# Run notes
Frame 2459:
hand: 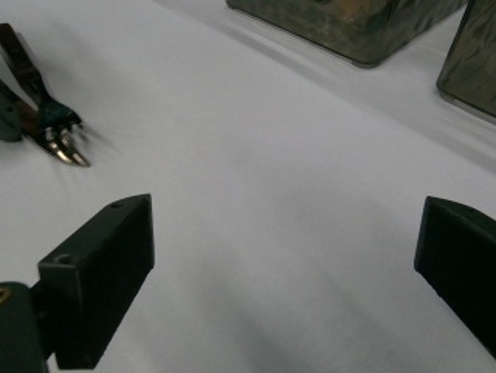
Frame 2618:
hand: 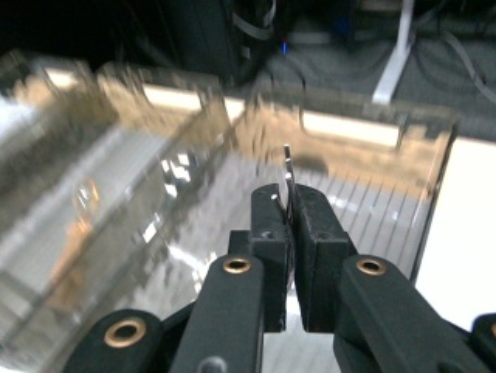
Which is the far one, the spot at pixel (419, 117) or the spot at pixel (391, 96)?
the spot at pixel (391, 96)
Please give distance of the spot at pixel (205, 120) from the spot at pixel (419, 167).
approx. 18.3 cm
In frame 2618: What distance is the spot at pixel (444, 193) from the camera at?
approx. 27.6 cm
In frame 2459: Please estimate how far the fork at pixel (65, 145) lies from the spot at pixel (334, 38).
approx. 17.5 cm
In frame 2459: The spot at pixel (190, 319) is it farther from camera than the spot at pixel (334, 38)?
no
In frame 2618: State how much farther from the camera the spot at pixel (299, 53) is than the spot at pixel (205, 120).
approx. 134.1 cm
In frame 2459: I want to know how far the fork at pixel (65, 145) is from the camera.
approx. 19.5 cm
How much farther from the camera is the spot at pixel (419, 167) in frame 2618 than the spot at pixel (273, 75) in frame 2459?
5.4 cm
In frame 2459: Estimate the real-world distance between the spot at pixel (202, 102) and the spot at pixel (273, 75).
approx. 4.9 cm
